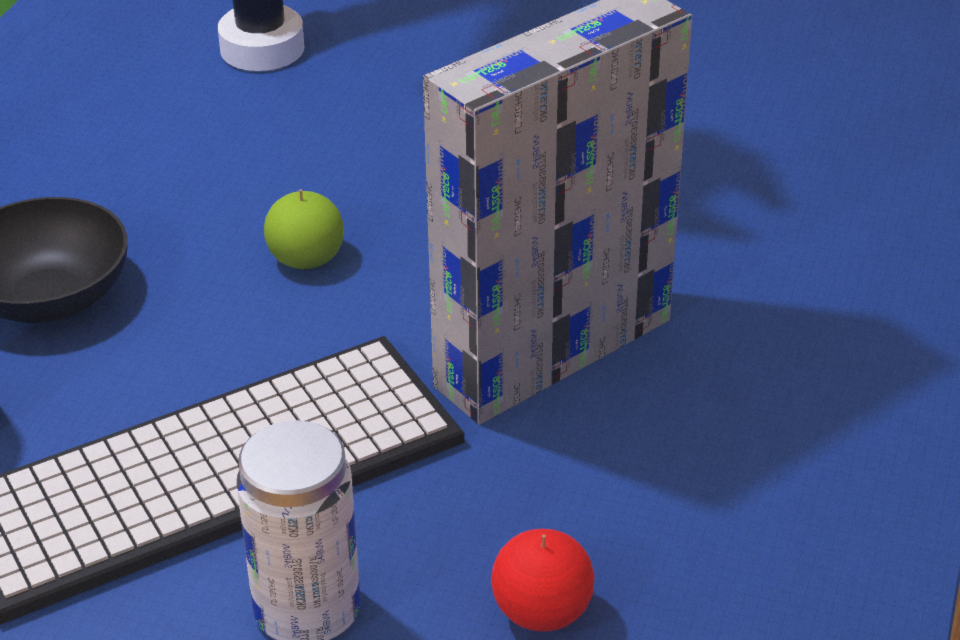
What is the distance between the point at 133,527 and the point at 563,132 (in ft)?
1.34

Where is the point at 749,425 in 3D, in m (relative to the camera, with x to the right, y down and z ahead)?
(0.203, 0.080, 1.383)

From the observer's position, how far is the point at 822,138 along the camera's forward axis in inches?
66.19

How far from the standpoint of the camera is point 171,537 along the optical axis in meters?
1.28

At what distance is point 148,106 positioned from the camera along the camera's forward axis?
1.73 m

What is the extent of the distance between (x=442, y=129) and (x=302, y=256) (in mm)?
291

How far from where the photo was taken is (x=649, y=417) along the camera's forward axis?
1391mm

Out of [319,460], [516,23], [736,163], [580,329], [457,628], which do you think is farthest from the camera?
[516,23]

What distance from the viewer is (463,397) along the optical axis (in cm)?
138.7

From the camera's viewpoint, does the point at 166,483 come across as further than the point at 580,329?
No

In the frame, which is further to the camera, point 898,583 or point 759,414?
point 759,414

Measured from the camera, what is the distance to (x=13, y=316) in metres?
1.45

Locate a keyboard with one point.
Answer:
(192, 471)

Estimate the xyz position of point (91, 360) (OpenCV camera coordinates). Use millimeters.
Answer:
(-307, 32, 1448)

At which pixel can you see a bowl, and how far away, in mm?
(57, 257), 1542 mm

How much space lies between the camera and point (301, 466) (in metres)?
1.15

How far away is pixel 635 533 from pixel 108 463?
0.38 meters

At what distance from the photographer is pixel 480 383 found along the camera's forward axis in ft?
4.46

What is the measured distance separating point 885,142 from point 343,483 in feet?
2.43
